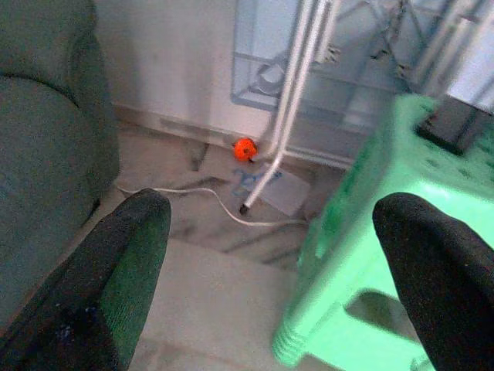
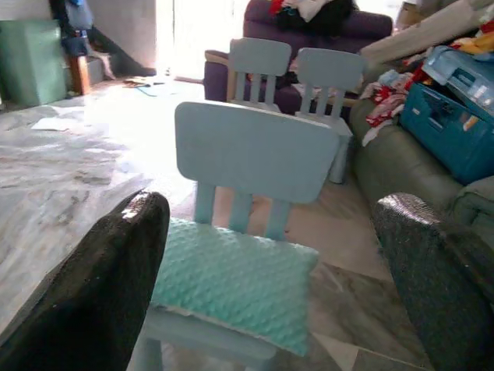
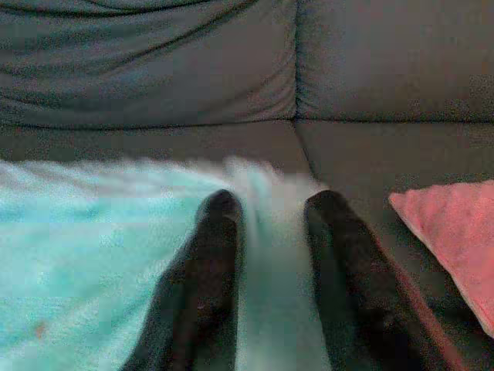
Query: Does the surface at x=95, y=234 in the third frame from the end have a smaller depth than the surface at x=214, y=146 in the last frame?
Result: yes
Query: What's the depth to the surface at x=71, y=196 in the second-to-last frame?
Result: roughly 1357 millimetres
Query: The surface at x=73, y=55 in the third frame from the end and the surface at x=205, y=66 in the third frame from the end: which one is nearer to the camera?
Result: the surface at x=73, y=55 in the third frame from the end
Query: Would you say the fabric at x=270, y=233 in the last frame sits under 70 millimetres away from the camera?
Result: no
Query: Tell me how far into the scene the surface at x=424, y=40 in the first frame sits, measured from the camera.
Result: roughly 754 millimetres
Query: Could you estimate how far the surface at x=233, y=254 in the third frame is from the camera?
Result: roughly 69 millimetres
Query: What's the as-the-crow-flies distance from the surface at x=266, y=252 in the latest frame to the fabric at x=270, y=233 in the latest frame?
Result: roughly 7 millimetres
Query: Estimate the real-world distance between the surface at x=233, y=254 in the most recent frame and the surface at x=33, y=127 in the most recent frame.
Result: roughly 424 millimetres
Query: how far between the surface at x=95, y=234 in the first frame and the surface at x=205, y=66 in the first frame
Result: roughly 1053 millimetres
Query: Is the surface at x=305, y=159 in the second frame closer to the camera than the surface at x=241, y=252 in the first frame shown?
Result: yes
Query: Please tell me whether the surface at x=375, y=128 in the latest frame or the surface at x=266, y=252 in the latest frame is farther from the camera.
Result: the surface at x=375, y=128 in the latest frame
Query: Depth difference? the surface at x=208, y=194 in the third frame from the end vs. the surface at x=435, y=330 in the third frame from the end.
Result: roughly 990 millimetres
